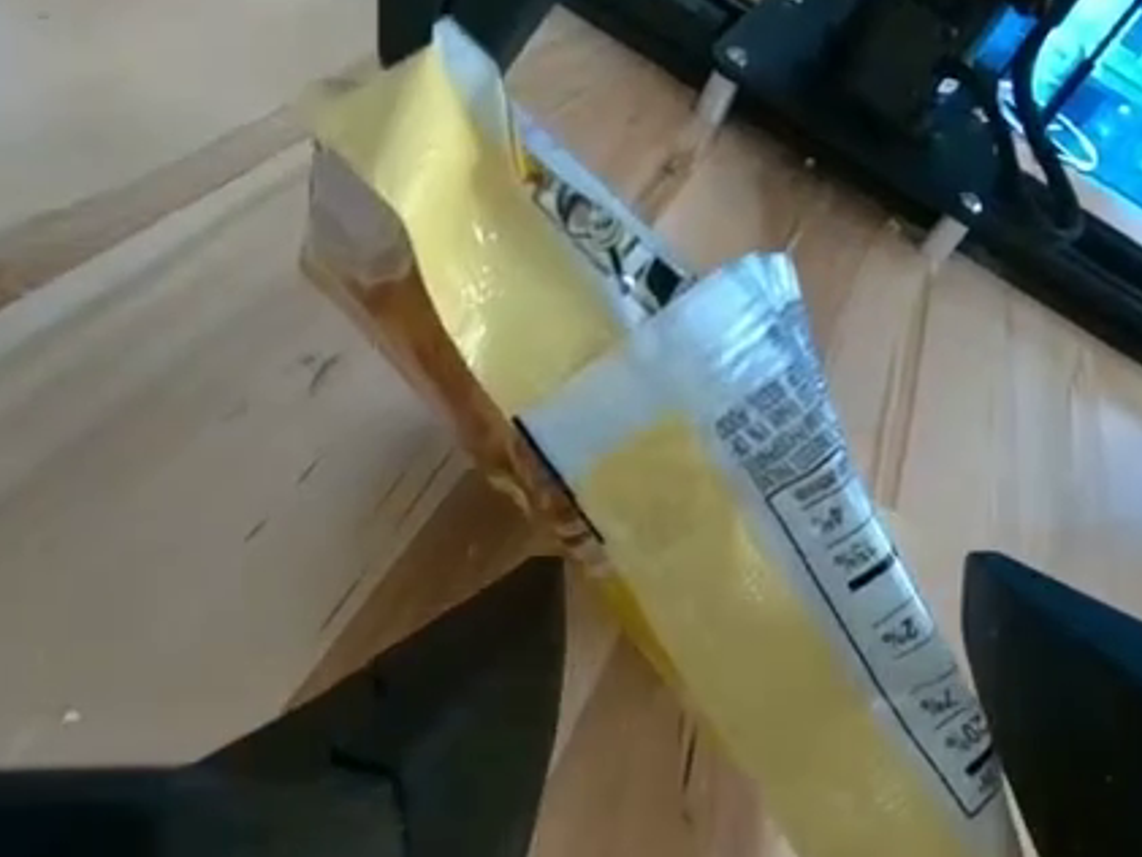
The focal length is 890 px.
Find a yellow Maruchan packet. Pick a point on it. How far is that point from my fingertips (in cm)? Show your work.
Where the fingertips would meet: at (780, 588), depth: about 10.9 cm
Yellow Maruchan packet: at (619, 378), depth: about 7.7 cm
Ahead = object depth - fingertip depth = 7.7 - 10.9 = -3.2 cm
Right of the fingertips: about -1.7 cm
Down from the fingertips: about -2.4 cm
Straight-line distance = sqrt(ahead^2 + right^2 + down^2) = sqrt((-3.2)^2 + (-1.7)^2 + (-2.4)^2) = 4.3 cm
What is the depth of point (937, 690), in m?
0.083
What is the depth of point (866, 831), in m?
0.083
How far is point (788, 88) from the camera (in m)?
0.343
